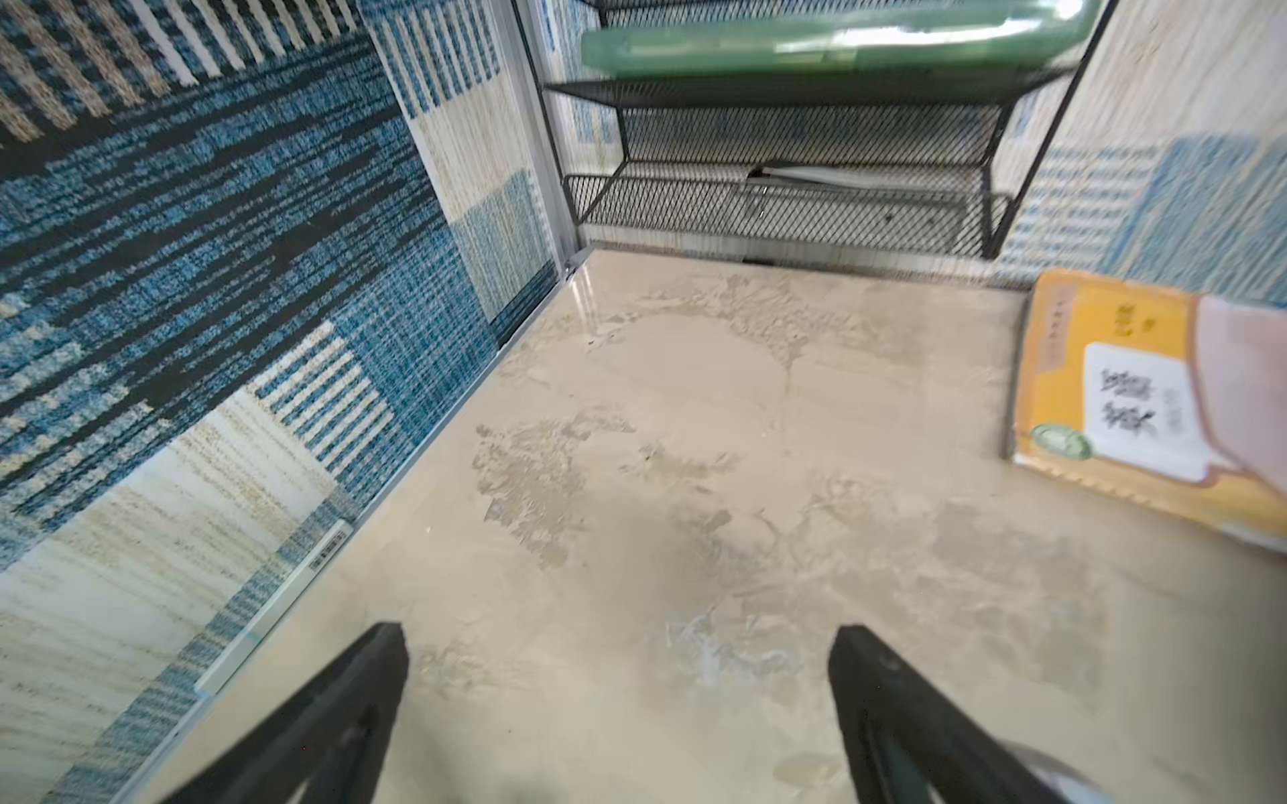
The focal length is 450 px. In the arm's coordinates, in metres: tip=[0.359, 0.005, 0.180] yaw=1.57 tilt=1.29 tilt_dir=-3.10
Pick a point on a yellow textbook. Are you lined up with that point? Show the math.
Yellow textbook: pixel (1150, 392)
Where the gripper would land if lowered straight down: (666, 783)
Error right in the image ≈ 0.313 m
Error up in the image ≈ 0.167 m
Image right, in the arm's axes = (cos(yaw), sin(yaw)) = (cos(1.57), sin(1.57)) = (0.001, 1.000)
Image up, in the arm's axes = (-sin(yaw), cos(yaw)) = (-1.000, 0.001)
Move = error right · image right + error up · image up = 0.313 · (0.001, 1.000) + 0.167 · (-1.000, 0.001) = (-0.167, 0.313) m
Target = tip + move = (0.359, 0.005) + (-0.167, 0.313) = (0.192, 0.318) m
Distance to move = √((-0.167)² + 0.313²) = 0.355 m
Lined up (within 0.02 m)? 0.355 ≥ 0.02, so no
